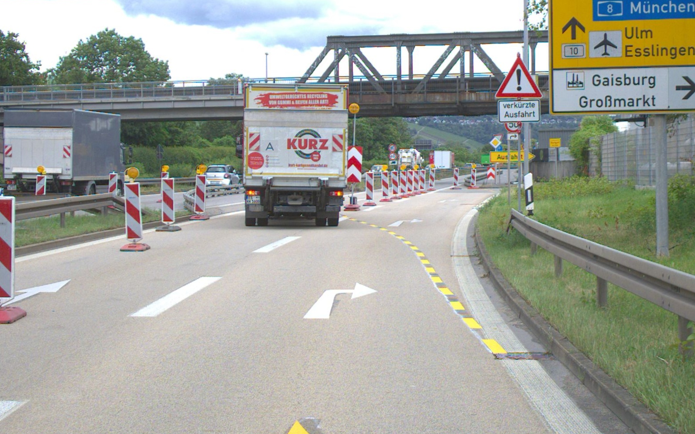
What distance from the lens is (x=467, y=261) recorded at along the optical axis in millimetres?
25819

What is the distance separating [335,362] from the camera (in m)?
12.6

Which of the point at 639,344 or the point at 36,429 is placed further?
the point at 639,344

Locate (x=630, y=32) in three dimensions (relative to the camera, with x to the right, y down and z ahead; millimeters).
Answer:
(4333, -2809, 23365)

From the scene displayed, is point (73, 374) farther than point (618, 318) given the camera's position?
No

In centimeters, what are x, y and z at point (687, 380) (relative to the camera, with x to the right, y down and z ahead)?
(222, 106, 996)

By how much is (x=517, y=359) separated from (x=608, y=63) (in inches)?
450

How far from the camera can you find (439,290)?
20.0 metres

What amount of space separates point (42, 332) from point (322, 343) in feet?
9.28

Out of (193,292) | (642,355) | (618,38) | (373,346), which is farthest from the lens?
(618,38)

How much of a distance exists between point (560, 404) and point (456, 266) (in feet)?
46.5

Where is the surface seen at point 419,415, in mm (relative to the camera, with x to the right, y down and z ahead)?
(466, 1279, 9917)

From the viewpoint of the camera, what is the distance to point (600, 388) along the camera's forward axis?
10938mm

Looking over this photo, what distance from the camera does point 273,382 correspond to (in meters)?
11.4

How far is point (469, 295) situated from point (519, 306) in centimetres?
155

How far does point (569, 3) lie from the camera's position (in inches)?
927

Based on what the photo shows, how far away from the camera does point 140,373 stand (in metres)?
11.8

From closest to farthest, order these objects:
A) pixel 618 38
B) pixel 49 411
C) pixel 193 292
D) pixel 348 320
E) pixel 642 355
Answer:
pixel 49 411 → pixel 642 355 → pixel 348 320 → pixel 193 292 → pixel 618 38

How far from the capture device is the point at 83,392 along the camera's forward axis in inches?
427

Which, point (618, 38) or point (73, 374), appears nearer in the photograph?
point (73, 374)

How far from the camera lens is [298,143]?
3652 cm

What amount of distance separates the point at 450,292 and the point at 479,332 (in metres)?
4.75

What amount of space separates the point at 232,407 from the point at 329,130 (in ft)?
87.1
